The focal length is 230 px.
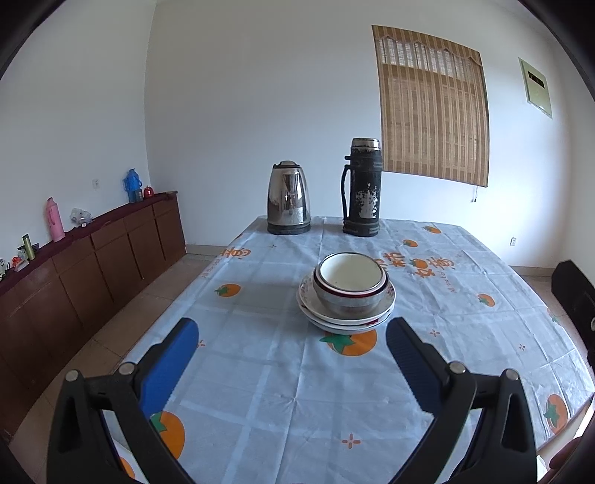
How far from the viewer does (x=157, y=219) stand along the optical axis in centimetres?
207.2

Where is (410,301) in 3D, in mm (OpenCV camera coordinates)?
(251, 98, 423)

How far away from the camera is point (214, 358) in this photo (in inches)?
12.46

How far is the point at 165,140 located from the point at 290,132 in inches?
58.03

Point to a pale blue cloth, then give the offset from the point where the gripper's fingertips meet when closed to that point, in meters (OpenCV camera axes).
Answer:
(260, 372), offset (-0.044, 0.135, 0.166)

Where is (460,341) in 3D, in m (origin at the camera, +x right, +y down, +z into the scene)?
(0.303, 0.155, 0.302)

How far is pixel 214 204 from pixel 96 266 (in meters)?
1.373

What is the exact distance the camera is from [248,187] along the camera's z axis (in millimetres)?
2136

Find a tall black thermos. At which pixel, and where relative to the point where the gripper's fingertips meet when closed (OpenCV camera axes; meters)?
(362, 188), offset (0.233, -0.250, 0.561)

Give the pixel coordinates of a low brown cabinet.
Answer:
(93, 260)

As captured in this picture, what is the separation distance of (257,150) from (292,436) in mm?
2133

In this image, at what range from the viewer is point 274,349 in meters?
0.338

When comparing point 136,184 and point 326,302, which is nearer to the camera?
point 326,302

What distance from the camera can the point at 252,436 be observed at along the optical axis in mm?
203

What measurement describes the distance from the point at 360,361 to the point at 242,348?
187mm

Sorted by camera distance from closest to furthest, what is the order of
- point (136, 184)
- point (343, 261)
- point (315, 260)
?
point (343, 261) → point (315, 260) → point (136, 184)

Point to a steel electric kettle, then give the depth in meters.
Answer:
[288, 198], 0.758 meters

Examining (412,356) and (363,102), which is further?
(363,102)

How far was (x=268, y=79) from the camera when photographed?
5.348 feet

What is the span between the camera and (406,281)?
0.492 metres

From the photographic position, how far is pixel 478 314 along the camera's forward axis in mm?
351
